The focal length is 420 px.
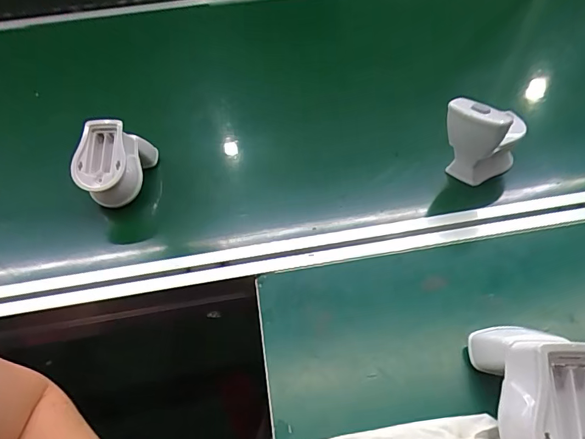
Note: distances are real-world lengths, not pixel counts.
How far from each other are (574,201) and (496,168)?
8.8 cm

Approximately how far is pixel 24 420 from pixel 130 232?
0.277 metres

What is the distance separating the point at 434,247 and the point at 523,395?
17.0 centimetres

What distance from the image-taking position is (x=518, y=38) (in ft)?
4.055

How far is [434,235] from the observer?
17.38 inches

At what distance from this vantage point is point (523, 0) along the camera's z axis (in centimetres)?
111.7

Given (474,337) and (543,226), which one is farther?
(543,226)

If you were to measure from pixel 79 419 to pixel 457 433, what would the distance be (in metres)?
0.295

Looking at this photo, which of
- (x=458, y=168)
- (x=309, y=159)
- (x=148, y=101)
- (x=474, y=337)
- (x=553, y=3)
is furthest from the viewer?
(x=553, y=3)

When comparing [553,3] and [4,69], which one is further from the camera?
[553,3]

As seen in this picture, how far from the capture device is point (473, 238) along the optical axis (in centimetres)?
43.9

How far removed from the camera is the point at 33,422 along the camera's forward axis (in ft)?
0.989

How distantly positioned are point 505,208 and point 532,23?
3.346ft

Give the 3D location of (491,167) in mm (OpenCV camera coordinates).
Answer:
(236, -62, 494)

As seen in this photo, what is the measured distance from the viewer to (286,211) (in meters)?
1.084

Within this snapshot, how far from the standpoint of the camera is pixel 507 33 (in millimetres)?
1199

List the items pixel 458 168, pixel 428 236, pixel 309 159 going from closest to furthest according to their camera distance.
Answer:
pixel 428 236 < pixel 458 168 < pixel 309 159

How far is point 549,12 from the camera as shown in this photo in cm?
120.6

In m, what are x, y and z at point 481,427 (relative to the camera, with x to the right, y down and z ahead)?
(0.138, 0.152, 0.306)

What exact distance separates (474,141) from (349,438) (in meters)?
0.333

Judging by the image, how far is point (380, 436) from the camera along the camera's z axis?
1.013ft

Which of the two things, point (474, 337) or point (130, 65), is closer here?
point (474, 337)

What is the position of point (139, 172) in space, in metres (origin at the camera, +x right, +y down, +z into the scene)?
(-0.191, -0.059, 0.522)
